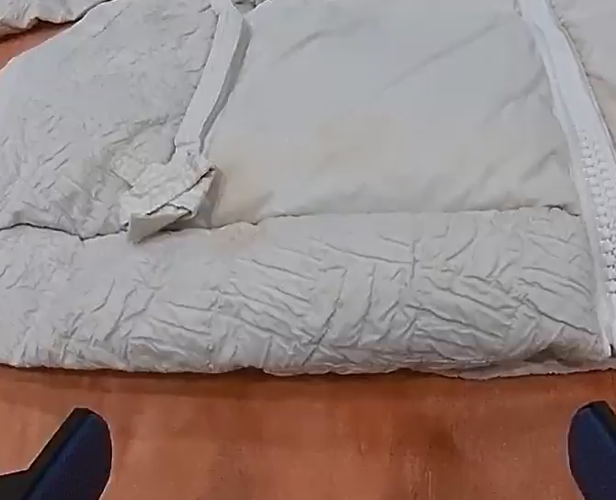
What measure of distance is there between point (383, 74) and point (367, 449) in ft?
0.39

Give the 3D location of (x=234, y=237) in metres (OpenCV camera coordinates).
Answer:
(-0.020, -0.003, 0.153)

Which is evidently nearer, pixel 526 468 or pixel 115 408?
pixel 526 468

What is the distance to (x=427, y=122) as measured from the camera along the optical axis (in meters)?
0.16

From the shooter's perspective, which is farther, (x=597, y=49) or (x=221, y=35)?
(x=221, y=35)

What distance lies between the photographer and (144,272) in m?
0.16

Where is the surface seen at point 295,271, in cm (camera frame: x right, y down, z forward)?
(-0.3, 0.5, 14.1)

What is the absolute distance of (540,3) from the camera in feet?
0.76

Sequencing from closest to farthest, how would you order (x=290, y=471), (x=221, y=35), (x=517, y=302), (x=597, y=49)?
(x=517, y=302) → (x=290, y=471) → (x=597, y=49) → (x=221, y=35)

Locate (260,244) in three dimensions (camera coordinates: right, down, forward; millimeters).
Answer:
(-12, -1, 148)

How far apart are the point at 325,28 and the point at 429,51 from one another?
0.04 meters

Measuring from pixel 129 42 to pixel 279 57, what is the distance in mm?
88

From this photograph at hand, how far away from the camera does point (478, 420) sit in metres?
0.16

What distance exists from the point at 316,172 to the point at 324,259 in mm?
29

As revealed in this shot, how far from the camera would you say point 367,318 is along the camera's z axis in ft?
0.44

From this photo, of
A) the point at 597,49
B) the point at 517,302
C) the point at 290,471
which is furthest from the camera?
the point at 597,49

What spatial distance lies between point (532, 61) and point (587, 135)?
0.04 metres

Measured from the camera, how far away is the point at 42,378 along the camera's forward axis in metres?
0.18

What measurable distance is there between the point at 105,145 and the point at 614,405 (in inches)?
7.31

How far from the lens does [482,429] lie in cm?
15.4

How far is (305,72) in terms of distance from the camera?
18.9cm

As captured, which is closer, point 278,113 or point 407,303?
point 407,303

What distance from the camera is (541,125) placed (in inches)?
6.44
